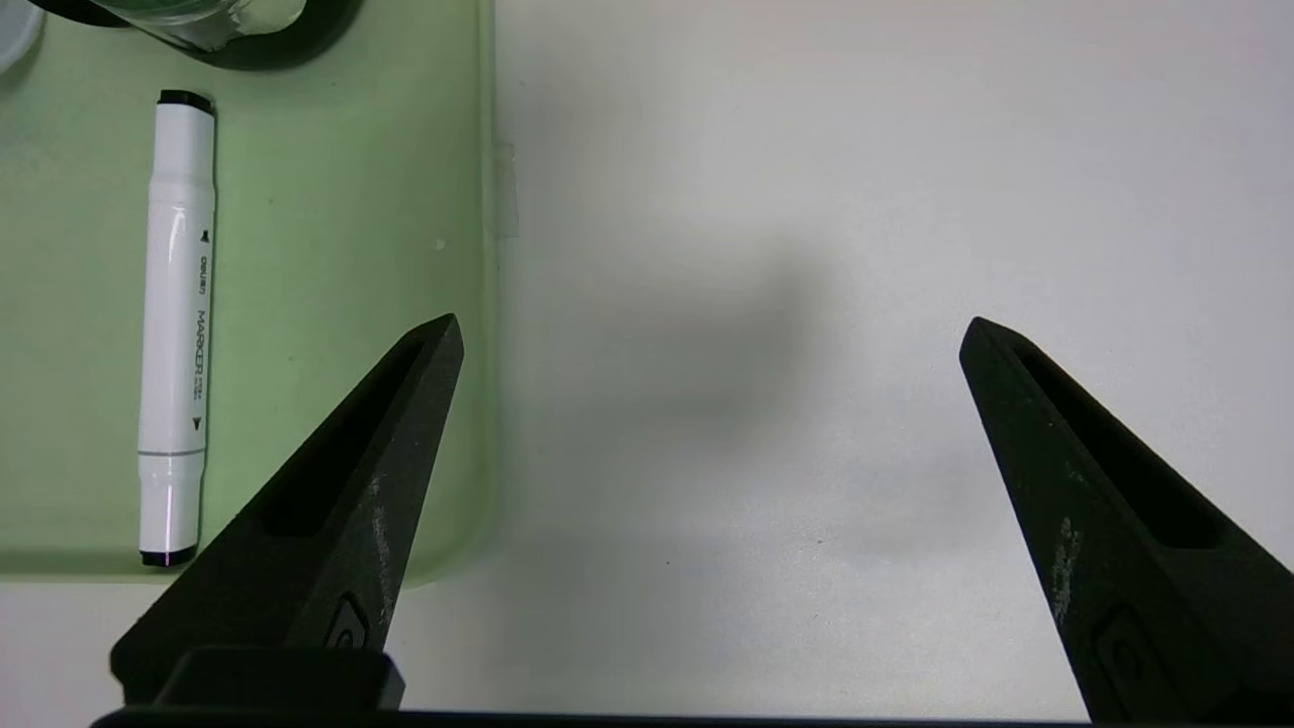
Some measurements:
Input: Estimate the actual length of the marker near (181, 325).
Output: 15.1 centimeters
